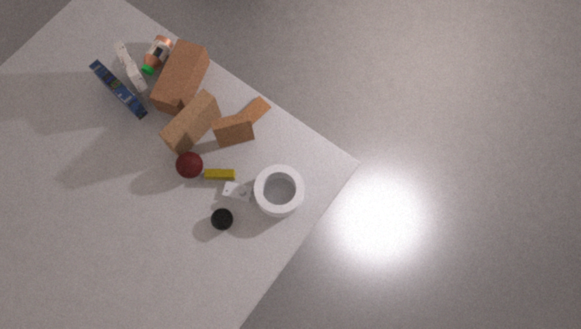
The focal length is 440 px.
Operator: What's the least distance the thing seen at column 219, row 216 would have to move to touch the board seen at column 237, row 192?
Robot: 1.2 in
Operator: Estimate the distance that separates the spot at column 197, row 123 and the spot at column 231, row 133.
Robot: 3.2 in
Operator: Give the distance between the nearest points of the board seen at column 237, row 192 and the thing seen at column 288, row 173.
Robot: 0.3 in
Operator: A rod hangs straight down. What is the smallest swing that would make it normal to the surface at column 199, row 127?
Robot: 90°
